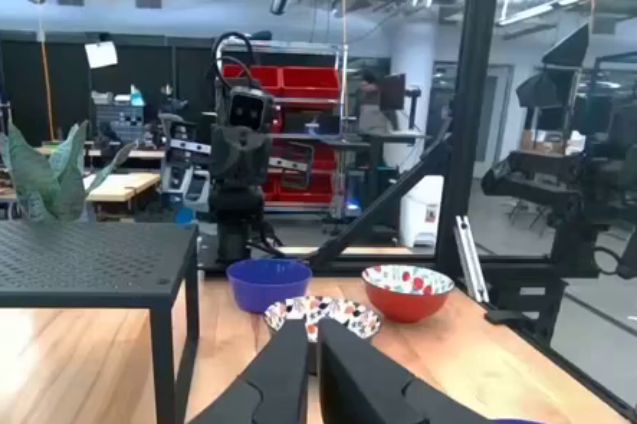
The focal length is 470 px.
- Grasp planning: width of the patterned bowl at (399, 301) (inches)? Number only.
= 3.9
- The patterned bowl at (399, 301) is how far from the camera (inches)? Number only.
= 23.2
